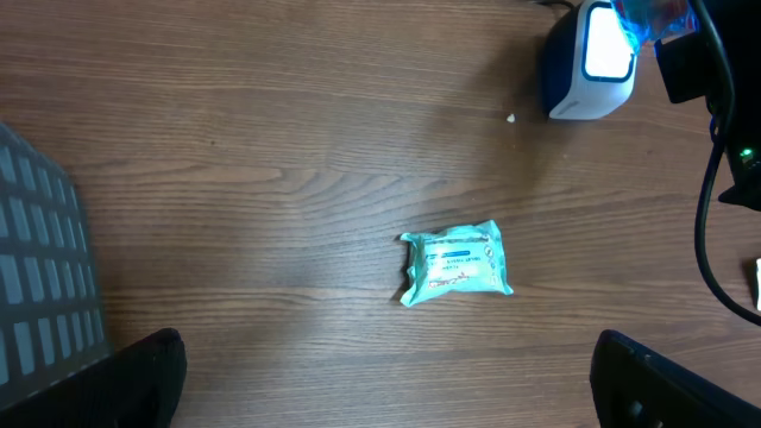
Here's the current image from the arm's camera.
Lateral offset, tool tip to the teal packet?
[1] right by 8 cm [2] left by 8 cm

1

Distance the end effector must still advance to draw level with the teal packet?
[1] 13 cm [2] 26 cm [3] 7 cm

2

